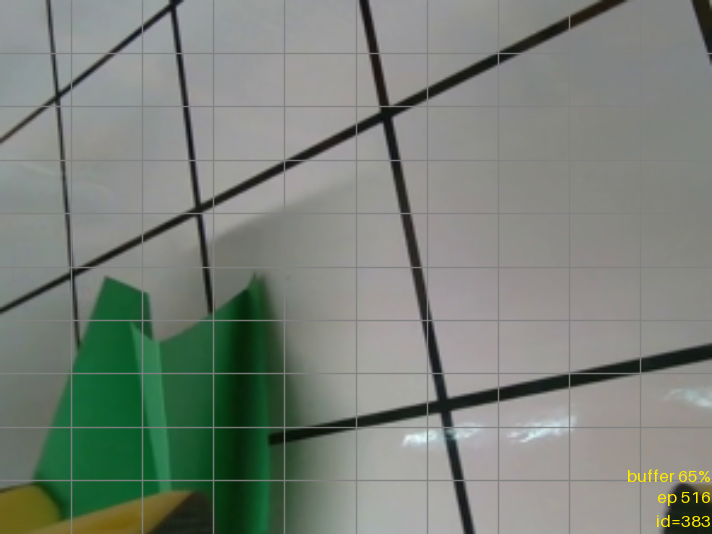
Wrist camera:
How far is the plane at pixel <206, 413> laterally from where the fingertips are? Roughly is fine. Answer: left 3 inches
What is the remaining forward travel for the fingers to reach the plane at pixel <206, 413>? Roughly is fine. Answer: 4 inches
